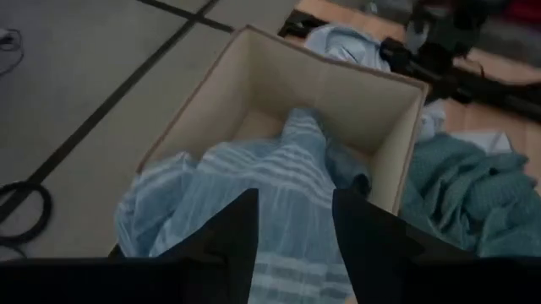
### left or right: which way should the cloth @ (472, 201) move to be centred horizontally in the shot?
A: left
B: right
A

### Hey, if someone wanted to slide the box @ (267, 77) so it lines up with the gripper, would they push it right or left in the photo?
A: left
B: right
B

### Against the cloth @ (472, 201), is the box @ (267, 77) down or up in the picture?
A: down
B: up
B

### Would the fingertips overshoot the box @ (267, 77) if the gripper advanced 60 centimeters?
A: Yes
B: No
A

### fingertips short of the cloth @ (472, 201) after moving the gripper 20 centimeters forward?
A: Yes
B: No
A

